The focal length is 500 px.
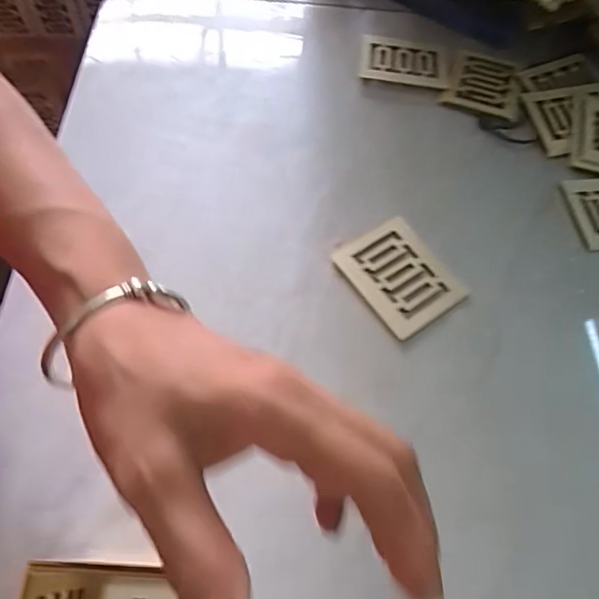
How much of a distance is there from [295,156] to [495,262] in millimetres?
178

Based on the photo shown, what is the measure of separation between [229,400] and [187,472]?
0.025 m

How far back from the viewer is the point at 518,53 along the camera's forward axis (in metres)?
0.475

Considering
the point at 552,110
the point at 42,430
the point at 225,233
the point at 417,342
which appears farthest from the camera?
the point at 552,110

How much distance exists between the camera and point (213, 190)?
398 millimetres

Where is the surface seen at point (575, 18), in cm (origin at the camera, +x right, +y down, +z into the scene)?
(25.3, -25.7, 46.1)

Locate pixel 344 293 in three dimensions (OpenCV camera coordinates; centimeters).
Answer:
(3.2, -0.4, 35.7)

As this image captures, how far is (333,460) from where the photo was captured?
0.156 m

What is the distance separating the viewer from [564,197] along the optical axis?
0.408 m

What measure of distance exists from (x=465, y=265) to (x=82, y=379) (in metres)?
0.293

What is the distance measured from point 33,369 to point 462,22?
1.537 feet

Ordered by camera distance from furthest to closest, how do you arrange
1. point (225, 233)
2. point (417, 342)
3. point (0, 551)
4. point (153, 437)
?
point (225, 233) → point (417, 342) → point (0, 551) → point (153, 437)

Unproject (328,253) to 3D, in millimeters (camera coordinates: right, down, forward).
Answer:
(21, -34, 369)

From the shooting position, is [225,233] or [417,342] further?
[225,233]

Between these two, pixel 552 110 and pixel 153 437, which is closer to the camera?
pixel 153 437

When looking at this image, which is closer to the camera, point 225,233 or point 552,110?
point 225,233

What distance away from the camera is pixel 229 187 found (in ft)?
1.308

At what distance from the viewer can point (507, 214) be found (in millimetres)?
399

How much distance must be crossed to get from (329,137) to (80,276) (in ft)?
0.929

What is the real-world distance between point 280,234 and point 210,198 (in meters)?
0.065

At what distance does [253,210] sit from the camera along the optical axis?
1.288 feet

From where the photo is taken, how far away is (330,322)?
34.7 centimetres

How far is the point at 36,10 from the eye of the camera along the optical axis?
0.731 meters
